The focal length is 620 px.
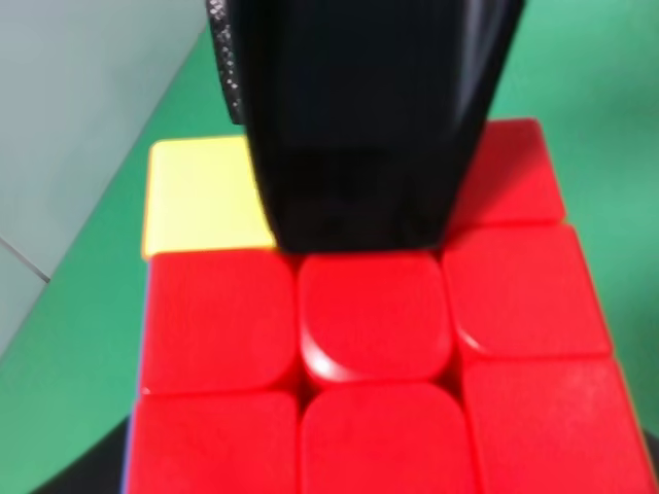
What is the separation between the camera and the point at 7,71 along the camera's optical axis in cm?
50.7

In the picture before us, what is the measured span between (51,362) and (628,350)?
1.362ft

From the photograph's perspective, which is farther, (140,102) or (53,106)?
(140,102)

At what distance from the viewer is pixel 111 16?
0.59m

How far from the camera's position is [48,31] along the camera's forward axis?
0.54 meters

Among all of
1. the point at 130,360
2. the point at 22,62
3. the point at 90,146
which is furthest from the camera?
the point at 90,146

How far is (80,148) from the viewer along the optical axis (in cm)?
57.5

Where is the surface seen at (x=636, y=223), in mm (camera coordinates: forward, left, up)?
(411, -197, 18)

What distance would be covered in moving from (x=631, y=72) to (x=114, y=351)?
0.45 meters

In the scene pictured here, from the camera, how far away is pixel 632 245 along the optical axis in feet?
1.32

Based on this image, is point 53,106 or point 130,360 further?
point 53,106

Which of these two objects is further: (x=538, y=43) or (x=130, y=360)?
(x=538, y=43)

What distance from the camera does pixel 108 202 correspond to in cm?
59.1

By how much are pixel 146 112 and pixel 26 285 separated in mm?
212

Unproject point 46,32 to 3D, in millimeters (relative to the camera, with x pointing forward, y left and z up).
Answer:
(535, 245, 186)

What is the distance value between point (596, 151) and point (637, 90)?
6.7 cm

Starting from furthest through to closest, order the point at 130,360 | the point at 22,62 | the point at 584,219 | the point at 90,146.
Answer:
the point at 90,146 > the point at 22,62 > the point at 130,360 > the point at 584,219

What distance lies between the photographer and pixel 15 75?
1.686 feet

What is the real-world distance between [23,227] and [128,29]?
8.69 inches

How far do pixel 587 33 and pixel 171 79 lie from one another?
410 millimetres

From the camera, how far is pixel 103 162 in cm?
59.7

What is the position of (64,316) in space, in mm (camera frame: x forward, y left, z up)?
(522, 224, -54)

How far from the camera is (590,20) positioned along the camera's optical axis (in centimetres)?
53.8
